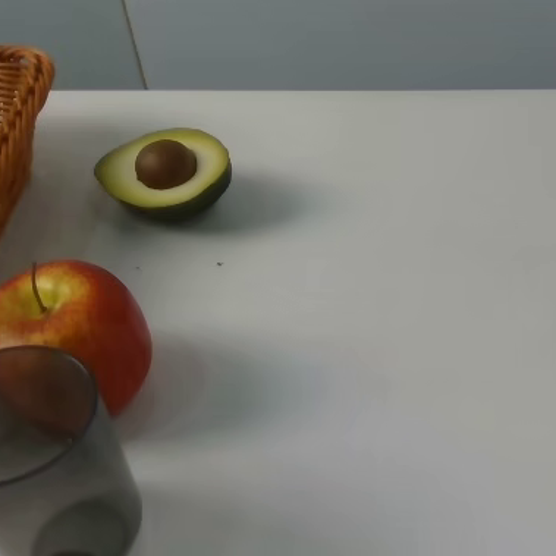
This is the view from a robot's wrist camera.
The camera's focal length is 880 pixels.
Sweeping across the picture rightward, which of the avocado or the red apple gets touched last?
the avocado
If the arm picks up objects in order from the right of the image to the left, which does it grab first, the red apple or the avocado?
the avocado
